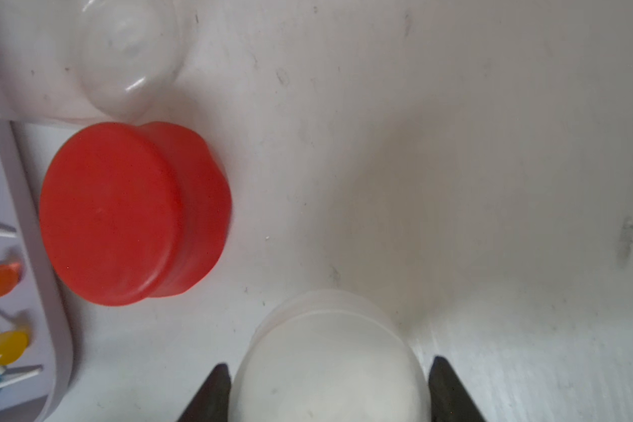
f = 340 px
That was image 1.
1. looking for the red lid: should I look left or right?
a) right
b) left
b
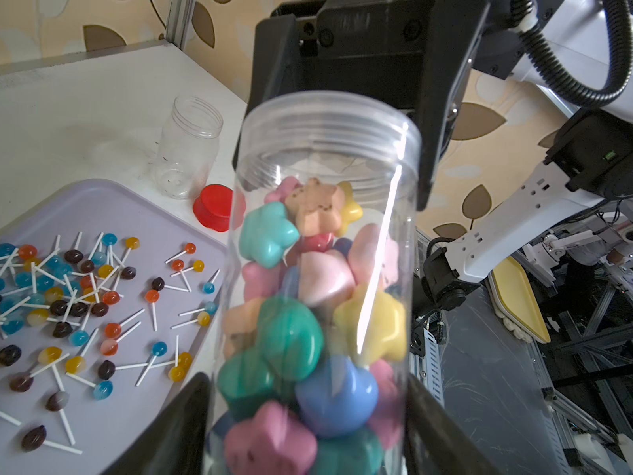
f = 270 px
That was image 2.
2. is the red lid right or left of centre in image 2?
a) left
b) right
a
